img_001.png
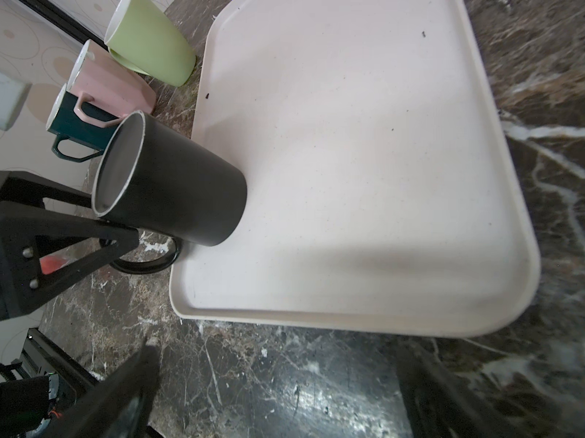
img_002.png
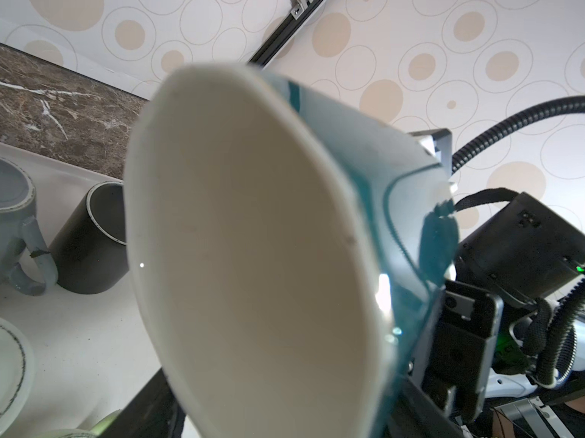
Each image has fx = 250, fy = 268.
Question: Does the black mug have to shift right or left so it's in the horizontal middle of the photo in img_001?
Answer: Right

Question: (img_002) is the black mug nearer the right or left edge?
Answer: Left

